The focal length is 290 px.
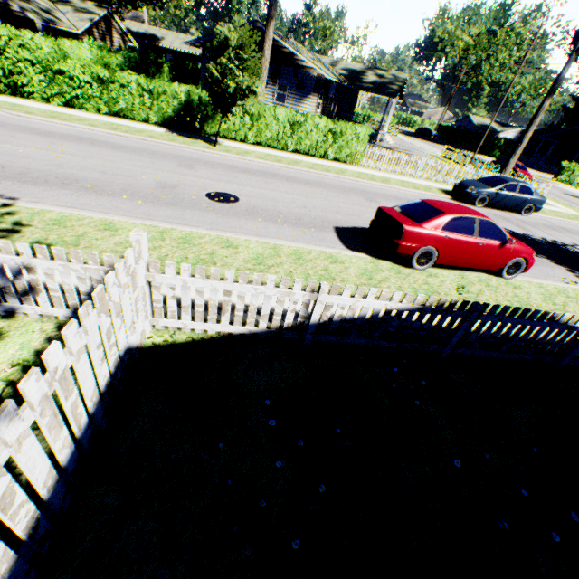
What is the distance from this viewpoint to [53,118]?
13.3 m

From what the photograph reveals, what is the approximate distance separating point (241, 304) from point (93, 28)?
3489cm

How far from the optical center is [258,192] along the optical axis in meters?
10.9

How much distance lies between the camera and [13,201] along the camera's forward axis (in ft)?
21.8

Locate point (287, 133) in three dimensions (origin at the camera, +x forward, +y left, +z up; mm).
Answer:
(17359, 136, 9358)

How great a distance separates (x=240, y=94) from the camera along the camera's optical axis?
13305 millimetres

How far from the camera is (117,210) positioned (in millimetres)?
7535

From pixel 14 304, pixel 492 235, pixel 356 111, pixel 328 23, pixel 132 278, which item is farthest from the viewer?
pixel 328 23

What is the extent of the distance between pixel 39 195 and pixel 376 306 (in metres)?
8.63

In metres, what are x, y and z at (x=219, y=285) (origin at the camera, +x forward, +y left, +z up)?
(4.02, 0.97, 0.06)

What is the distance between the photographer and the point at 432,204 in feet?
25.9

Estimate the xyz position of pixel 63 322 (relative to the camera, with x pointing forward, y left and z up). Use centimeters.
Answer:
(429, 334, -49)

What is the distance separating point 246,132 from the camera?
17125 millimetres

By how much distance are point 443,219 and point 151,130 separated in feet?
49.9

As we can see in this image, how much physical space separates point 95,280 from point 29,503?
2594 millimetres

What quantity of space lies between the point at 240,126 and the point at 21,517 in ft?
61.5

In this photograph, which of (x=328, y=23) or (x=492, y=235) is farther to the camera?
(x=328, y=23)

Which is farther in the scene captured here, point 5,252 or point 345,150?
point 345,150

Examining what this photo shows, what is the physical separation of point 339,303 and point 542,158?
6751cm

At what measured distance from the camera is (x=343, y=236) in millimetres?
9055

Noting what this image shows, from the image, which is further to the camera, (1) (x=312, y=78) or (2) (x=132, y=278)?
(1) (x=312, y=78)

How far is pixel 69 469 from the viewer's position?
252 cm

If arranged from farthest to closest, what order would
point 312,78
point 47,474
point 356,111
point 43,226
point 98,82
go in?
point 356,111, point 312,78, point 98,82, point 43,226, point 47,474
